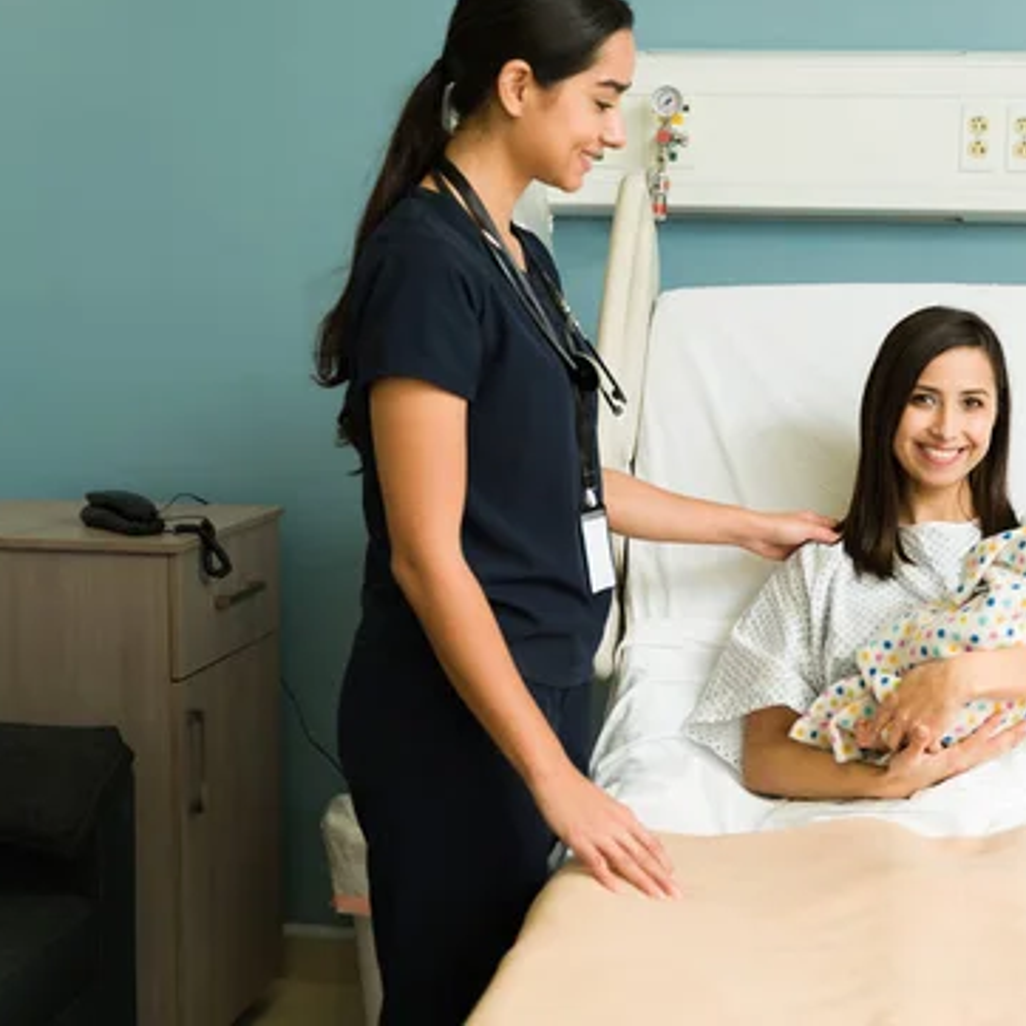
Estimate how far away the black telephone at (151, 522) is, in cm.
242.2
